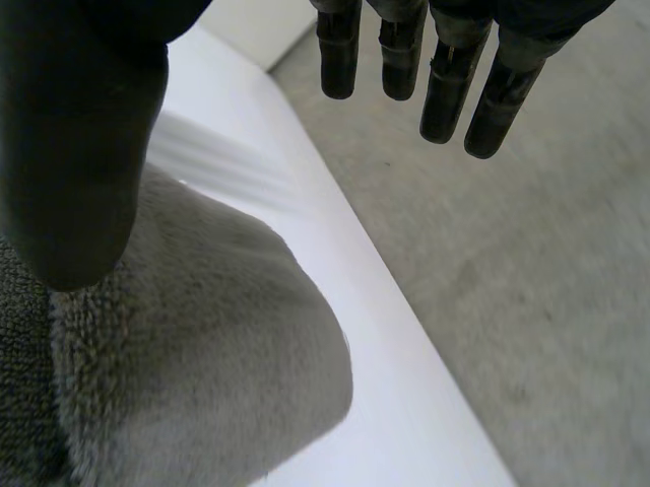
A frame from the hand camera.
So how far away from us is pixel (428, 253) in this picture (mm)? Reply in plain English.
The range from the camera to pixel (428, 253) is 661 mm.
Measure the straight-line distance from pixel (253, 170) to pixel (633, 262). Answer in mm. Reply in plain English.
The direct distance between pixel (253, 170) and pixel (633, 262) works out to 507 mm.
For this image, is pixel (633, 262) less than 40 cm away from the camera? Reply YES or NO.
NO
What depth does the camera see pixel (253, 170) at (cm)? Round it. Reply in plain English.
Relative to the camera, pixel (253, 170) sits at a depth of 50 cm.
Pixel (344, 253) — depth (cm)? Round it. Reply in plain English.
The range from the camera to pixel (344, 253) is 58 cm.
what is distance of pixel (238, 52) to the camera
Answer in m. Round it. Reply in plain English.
The estimated depth of pixel (238, 52) from the camera is 0.79 m.
